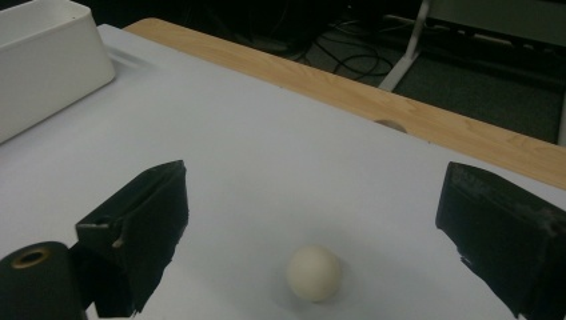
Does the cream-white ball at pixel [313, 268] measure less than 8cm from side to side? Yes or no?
Yes.
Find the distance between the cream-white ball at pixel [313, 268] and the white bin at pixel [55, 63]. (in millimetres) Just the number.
373
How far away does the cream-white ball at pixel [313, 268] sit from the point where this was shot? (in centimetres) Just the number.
20.1
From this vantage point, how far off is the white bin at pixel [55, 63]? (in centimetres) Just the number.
34.0
